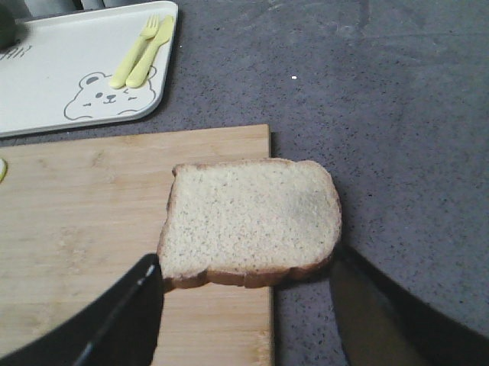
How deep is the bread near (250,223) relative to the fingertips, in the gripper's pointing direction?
15.9 centimeters
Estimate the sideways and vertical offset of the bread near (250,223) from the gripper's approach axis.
Right: 0.2 centimeters / down: 6.6 centimeters
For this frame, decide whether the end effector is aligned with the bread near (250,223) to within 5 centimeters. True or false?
False
